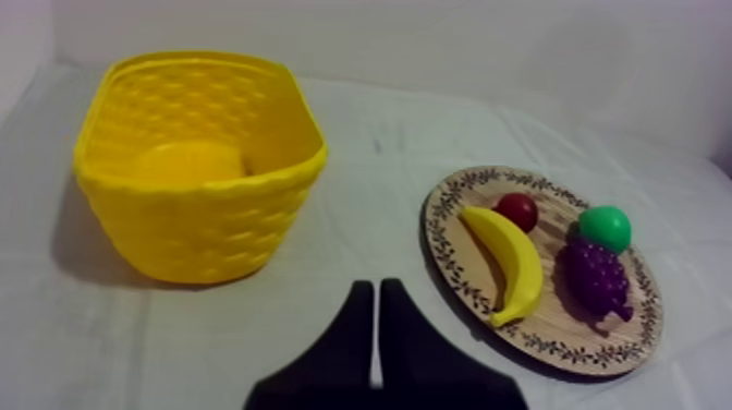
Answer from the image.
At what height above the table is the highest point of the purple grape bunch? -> Around 5.2 centimeters
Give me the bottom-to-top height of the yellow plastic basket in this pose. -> Around 11.3 centimeters
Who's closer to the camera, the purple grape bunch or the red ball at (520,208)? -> The purple grape bunch
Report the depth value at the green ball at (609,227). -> Around 43.9 centimeters
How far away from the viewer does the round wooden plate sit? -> Around 36.2 centimeters
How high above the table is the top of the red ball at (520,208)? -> Around 4.6 centimeters
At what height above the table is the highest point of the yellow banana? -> Around 3.9 centimeters
